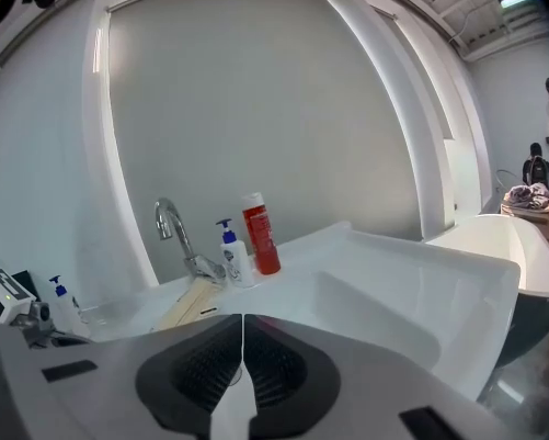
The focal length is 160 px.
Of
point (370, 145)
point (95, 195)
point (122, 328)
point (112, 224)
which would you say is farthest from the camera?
point (370, 145)

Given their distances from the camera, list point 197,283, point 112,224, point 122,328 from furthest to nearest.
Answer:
point 112,224, point 122,328, point 197,283

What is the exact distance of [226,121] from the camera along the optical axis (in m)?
0.555

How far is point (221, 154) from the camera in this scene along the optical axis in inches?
22.06

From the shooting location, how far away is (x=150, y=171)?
0.485 m

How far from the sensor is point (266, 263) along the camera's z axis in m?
0.413

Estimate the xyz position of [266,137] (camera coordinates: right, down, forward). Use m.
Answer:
(-0.023, -0.317, 0.606)

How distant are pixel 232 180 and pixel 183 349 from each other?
0.573m

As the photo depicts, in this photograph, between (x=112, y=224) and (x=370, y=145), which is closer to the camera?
(x=112, y=224)

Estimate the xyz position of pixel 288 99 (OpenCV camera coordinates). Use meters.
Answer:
(0.074, -0.507, 0.622)

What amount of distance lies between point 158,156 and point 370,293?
73.7cm

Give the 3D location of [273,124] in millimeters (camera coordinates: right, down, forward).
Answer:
(4, -377, 610)

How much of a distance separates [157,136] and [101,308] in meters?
0.619

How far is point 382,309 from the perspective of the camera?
25.0cm

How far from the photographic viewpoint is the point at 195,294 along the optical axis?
0.201 meters

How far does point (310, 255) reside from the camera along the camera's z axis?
495 mm

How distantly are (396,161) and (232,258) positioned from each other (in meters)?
1.012

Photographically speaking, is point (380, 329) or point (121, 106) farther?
point (121, 106)

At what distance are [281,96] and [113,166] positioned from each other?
28.19 inches

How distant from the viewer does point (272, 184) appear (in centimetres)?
62.6

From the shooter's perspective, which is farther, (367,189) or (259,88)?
(367,189)

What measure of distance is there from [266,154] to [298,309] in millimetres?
534

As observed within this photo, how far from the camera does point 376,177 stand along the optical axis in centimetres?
78.8
